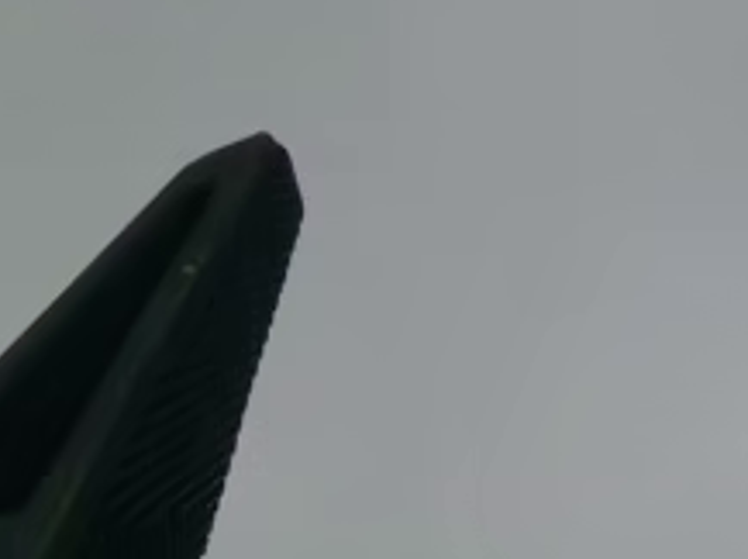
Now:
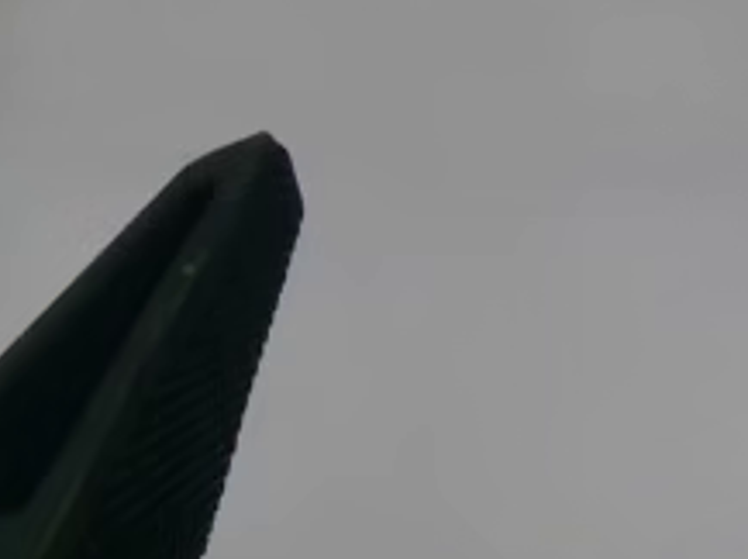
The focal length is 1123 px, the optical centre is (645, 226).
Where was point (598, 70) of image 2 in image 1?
[599, 74]
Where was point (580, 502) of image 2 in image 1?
[582, 499]
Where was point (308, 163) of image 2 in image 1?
[312, 165]
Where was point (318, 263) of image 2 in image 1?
[322, 264]
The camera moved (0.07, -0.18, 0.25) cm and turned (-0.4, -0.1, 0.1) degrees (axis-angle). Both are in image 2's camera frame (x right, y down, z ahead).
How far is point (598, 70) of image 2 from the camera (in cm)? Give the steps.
In image 1: (599, 74)
Lens distortion: small
With the camera's turn undone = (599, 74) rotated by (0.4, 0.1, -0.1) degrees = (601, 66)
Parallax in y = 66 - 70 = -4 px, too small to triangulate
Estimated depth ≈ 36.6 cm
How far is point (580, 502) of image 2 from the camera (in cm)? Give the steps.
In image 1: (582, 499)
Lens distortion: small
With the camera's turn undone = (582, 499) rotated by (0.4, 0.1, -0.1) degrees = (585, 491)
Parallax in y = 491 - 502 = -11 px
Pixels from centre = 491 - 226 = 265 px
Depth = (focal length · move down - pixels from centre · move ahead) / parallax = (1123 · (-0.18) - 265 · 0.25) / (-11) = (-202.14 - 66.25) / (-11) = -268.39 / (-11) = 24.4 cm
